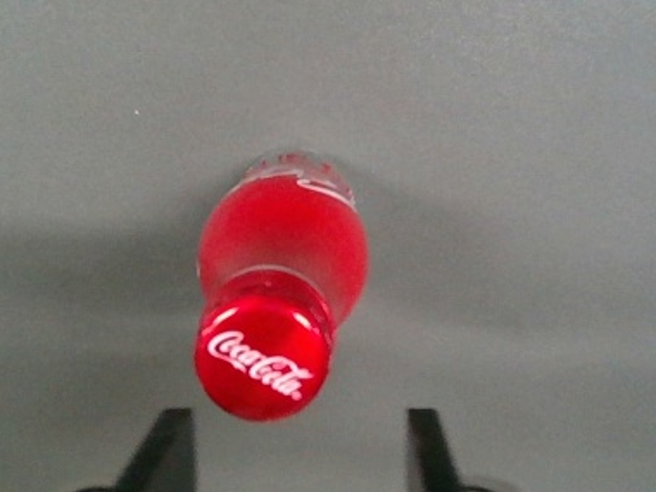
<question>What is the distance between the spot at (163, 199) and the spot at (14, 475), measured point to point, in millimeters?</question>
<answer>160mm</answer>
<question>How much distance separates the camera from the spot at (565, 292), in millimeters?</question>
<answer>321mm</answer>
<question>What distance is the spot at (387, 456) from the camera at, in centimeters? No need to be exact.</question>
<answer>34cm</answer>
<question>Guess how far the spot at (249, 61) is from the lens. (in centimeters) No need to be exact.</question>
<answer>29cm</answer>
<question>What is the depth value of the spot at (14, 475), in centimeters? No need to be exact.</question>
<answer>33cm</answer>
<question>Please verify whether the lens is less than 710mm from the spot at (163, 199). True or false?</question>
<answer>true</answer>
